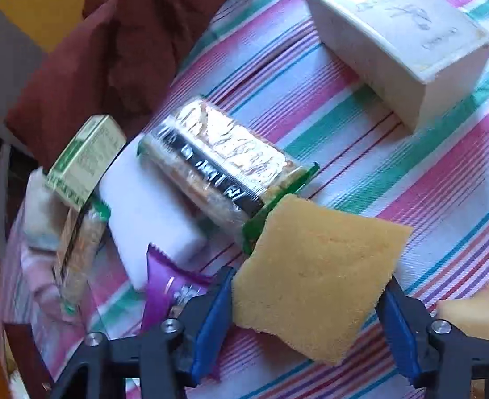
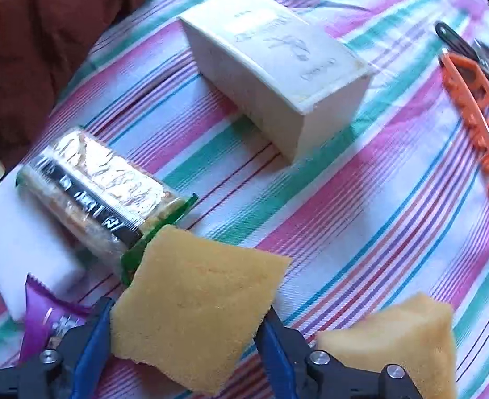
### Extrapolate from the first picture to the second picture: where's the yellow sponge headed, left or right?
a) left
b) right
a

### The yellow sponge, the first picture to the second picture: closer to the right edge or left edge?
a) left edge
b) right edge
a

